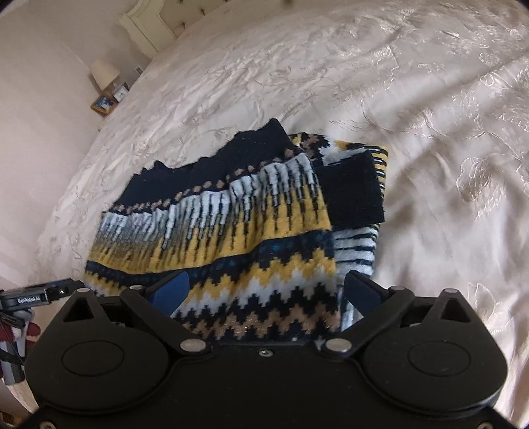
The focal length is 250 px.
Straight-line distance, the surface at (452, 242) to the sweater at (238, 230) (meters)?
0.177 meters.
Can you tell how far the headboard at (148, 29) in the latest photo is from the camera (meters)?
1.070 meters.
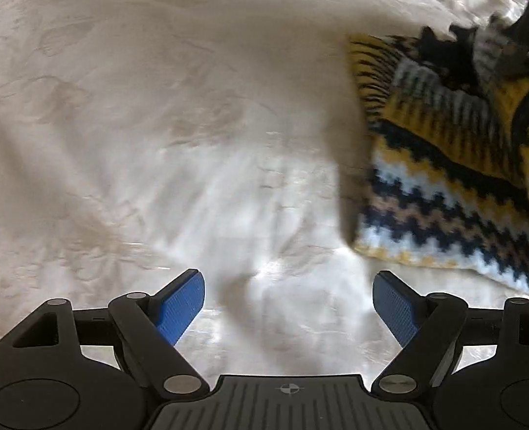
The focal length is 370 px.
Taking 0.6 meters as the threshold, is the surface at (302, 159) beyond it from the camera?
No.
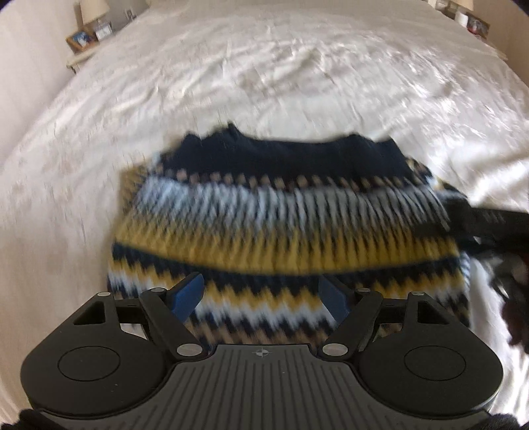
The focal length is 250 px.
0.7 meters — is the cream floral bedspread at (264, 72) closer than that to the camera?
Yes.
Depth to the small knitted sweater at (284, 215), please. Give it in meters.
0.241 meters.
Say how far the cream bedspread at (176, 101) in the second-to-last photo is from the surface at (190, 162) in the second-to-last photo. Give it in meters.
0.052 meters.
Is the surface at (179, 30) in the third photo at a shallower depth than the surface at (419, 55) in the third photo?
No.
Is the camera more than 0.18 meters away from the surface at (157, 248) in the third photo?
Yes.
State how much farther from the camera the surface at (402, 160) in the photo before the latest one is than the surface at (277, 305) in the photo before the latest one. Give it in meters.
0.043 meters.
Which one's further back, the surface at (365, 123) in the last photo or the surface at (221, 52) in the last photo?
The surface at (221, 52) in the last photo.
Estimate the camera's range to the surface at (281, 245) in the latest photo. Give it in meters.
0.227 meters.
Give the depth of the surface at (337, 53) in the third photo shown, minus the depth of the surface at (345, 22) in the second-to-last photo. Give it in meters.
0.105 meters.
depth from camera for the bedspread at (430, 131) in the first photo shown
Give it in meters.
0.187 meters.
